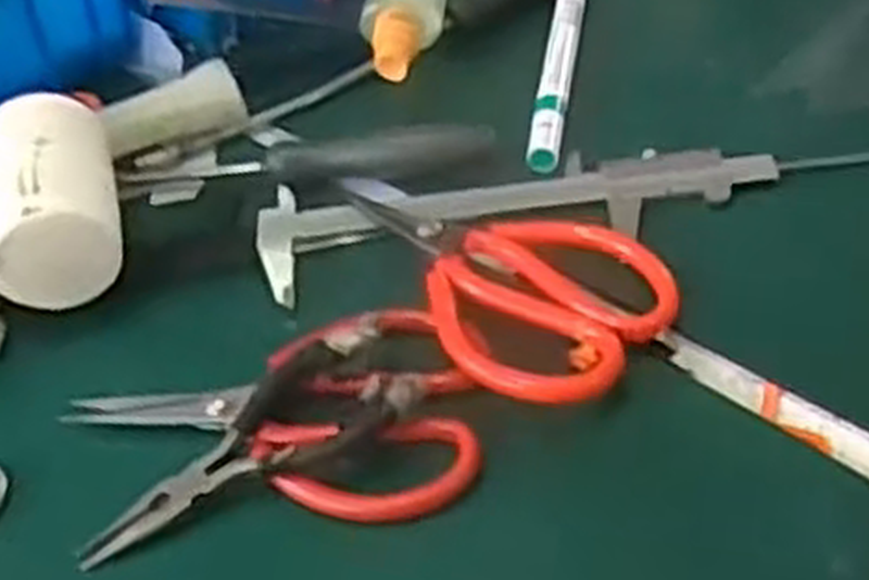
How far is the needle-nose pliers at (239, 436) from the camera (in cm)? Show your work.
Opposite edges: (78, 557), (425, 394)
Physical size parallel to the image plane ≈ 14.0 cm
Size in pixels = √((425 - 78)² + (557 - 394)²) = 383 px
Focal length ≈ 1270 px
Distance = focal length × physical size / size in pixels = 1270 × 14.0 / 383 = 46.4 cm
